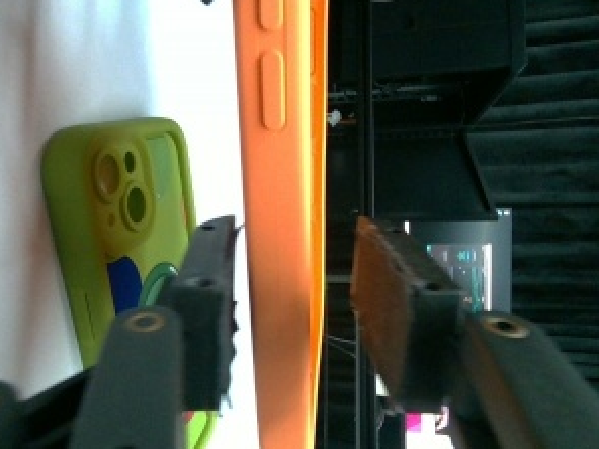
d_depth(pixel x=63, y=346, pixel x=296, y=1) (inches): 2.4
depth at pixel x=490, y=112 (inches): 58.0
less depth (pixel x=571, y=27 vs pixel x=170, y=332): pixel x=170, y=332
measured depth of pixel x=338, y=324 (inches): 57.3
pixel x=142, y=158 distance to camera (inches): 5.8
